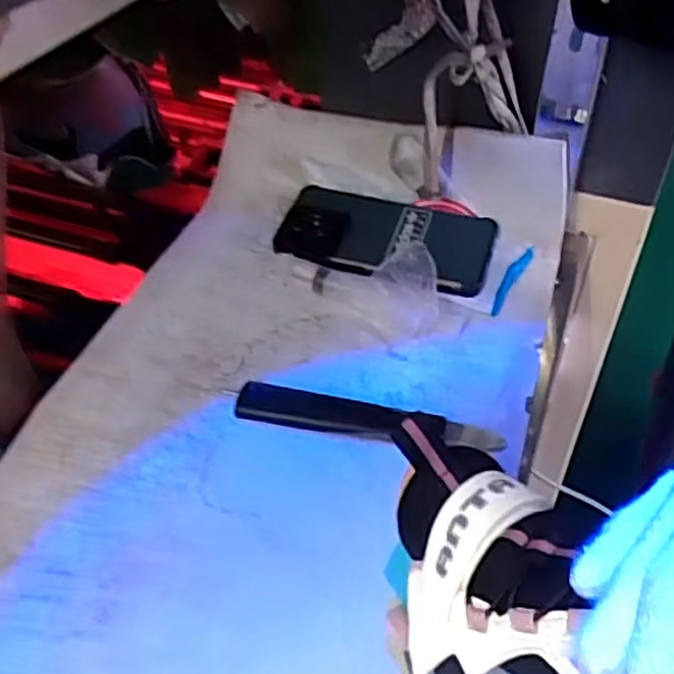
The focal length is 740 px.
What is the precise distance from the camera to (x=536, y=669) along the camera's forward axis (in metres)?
0.220

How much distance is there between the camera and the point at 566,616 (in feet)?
0.713

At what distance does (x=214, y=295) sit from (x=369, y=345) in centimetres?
12.4

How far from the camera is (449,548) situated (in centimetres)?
27.0

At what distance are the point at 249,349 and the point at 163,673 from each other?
0.717ft

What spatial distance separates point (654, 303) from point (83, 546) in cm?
60.5

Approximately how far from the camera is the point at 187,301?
0.554m

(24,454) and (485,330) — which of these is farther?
(485,330)

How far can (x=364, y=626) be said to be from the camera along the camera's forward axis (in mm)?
381

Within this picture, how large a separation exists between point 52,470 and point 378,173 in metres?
0.336

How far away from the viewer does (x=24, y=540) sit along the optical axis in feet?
1.375

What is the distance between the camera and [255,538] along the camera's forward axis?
0.421 m

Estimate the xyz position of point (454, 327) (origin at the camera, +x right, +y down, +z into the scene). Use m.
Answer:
(0.085, -0.006, 0.525)

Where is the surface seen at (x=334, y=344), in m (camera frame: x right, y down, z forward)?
(0.000, 0.005, 0.525)

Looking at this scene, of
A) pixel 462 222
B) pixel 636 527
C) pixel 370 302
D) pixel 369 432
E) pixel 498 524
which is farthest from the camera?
pixel 462 222

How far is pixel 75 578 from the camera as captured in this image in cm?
40.3

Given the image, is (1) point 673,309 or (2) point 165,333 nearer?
(2) point 165,333

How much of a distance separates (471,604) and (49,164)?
618 mm

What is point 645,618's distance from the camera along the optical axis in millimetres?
167

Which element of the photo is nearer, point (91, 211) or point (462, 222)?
point (462, 222)

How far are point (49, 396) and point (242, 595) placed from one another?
0.615 feet

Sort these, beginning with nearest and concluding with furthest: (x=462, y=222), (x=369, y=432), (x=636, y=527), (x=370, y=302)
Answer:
1. (x=636, y=527)
2. (x=369, y=432)
3. (x=370, y=302)
4. (x=462, y=222)

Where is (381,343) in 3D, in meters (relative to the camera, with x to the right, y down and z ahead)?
(0.033, 0.004, 0.518)
